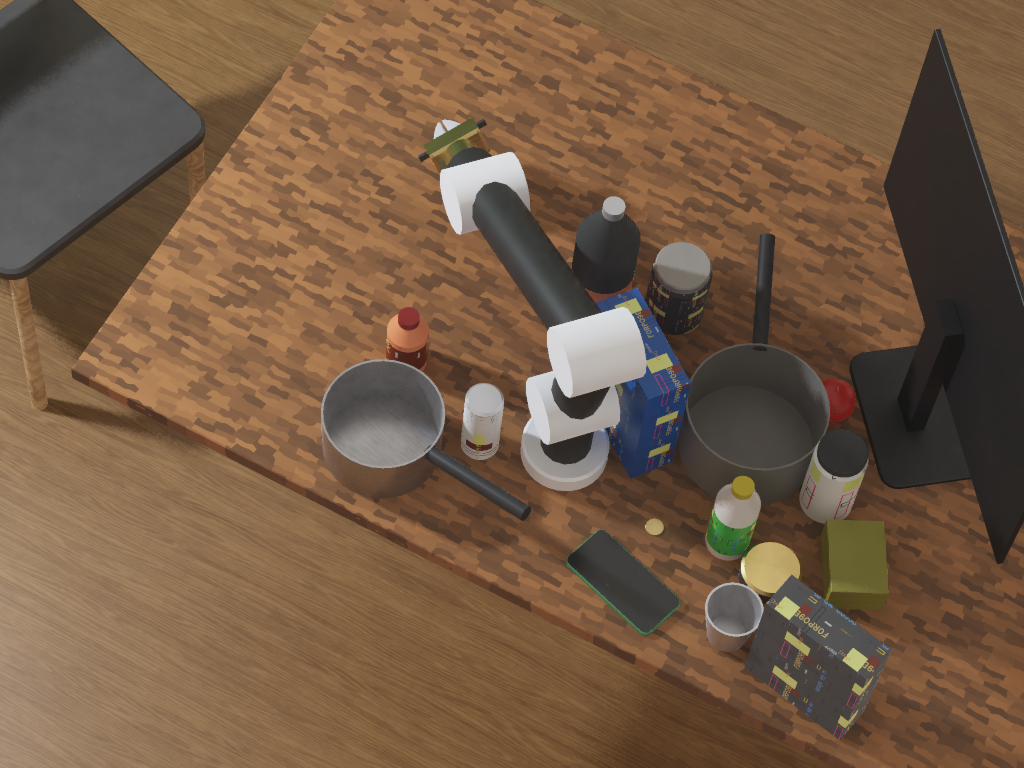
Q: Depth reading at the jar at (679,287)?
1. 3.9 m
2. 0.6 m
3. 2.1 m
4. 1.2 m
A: 1.
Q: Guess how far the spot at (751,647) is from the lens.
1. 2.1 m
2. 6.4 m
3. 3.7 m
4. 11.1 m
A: 3.
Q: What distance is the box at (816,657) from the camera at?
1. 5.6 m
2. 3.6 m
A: 2.
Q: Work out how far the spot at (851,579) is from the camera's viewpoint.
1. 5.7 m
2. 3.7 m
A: 2.
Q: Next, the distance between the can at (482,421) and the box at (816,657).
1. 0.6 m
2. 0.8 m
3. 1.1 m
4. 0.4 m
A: 1.
